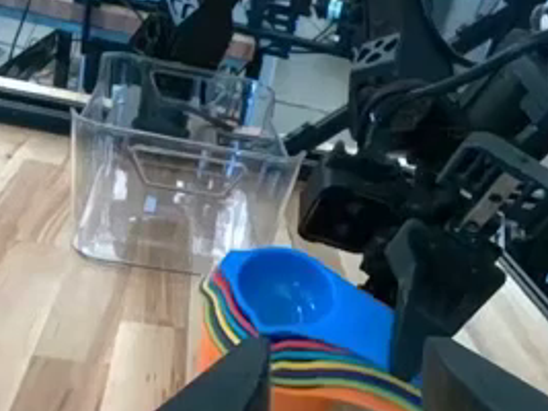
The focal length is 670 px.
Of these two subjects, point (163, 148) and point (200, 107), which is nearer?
point (163, 148)

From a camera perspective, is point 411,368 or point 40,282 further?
point 40,282

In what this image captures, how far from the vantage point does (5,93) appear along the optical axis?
2.548 ft

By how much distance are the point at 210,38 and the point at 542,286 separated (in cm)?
52.7

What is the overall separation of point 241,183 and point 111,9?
1.358 meters

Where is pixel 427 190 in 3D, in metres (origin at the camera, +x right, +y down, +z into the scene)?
(0.084, -0.008, 0.361)

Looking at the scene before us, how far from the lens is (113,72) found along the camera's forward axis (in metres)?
0.640

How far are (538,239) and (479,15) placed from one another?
0.960ft

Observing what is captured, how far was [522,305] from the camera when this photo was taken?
595 mm

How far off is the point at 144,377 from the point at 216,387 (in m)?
0.317

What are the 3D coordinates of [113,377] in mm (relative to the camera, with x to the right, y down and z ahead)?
(-91, 98, 377)

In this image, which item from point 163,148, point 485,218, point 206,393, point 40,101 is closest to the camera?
point 206,393

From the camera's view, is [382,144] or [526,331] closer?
[382,144]

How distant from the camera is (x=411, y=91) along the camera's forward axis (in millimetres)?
431

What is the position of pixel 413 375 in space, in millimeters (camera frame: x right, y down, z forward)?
(66, 81, 310)

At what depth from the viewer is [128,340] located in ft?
1.360

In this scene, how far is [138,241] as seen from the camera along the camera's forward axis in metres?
0.501

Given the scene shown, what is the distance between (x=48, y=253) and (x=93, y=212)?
46mm

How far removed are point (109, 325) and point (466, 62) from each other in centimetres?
30.0

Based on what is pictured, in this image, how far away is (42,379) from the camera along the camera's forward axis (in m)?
0.362

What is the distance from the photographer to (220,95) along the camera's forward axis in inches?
26.92

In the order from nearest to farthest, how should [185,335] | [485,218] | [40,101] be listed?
1. [485,218]
2. [185,335]
3. [40,101]

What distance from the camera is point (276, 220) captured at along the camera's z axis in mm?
508
